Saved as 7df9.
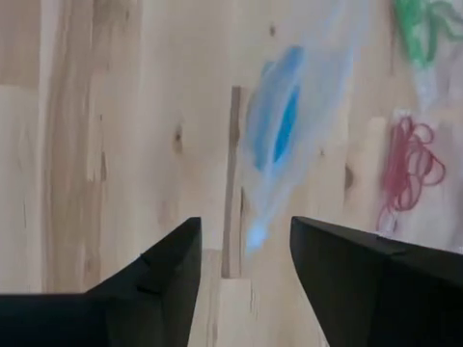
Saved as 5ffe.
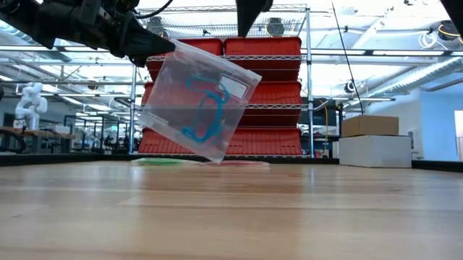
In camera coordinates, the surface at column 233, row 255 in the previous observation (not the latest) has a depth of 12.7 inches.
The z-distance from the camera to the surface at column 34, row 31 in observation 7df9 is 10.5 inches.
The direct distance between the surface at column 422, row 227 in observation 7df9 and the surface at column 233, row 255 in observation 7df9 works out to 8.9 inches.
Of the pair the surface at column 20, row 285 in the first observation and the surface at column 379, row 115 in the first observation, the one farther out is the surface at column 379, row 115 in the first observation.
